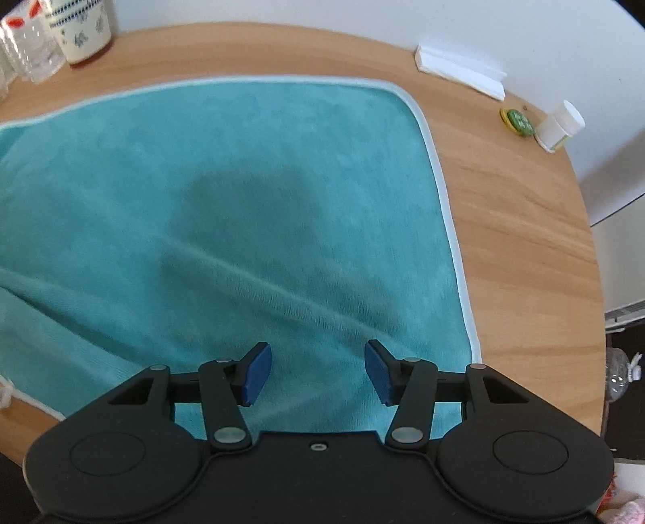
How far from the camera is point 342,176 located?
0.706ft

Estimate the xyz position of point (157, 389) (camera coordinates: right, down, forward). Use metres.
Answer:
(-0.045, 0.033, 0.073)

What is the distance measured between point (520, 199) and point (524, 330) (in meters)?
0.135

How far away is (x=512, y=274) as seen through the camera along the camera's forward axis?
221mm

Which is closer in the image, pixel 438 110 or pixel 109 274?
pixel 109 274

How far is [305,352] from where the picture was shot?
179 mm

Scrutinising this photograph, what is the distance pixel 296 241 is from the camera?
0.646ft

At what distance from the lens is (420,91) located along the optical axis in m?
0.267

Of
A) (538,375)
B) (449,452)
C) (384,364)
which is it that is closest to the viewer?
(449,452)

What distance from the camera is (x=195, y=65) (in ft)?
0.789

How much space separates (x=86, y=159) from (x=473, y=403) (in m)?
0.297

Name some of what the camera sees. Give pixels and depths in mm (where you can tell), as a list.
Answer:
- small white bottle (560, 127)
- white folded paper (460, 73): 283 mm

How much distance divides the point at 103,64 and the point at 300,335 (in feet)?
1.306

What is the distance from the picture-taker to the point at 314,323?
0.184 m

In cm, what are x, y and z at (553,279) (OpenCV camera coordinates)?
(23.8, 0.4, 23.0)

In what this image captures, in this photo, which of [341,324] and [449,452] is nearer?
[449,452]

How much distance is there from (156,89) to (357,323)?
0.904 feet

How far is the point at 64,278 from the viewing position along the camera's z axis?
0.162 meters
